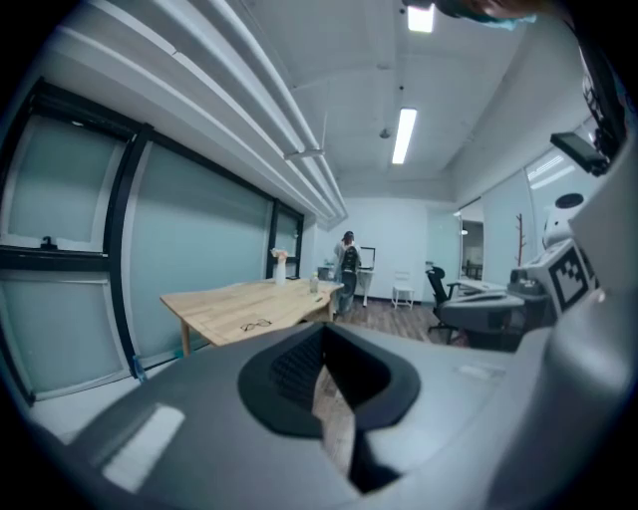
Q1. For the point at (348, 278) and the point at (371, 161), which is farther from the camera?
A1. The point at (371, 161)

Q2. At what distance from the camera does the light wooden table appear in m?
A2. 0.79 m

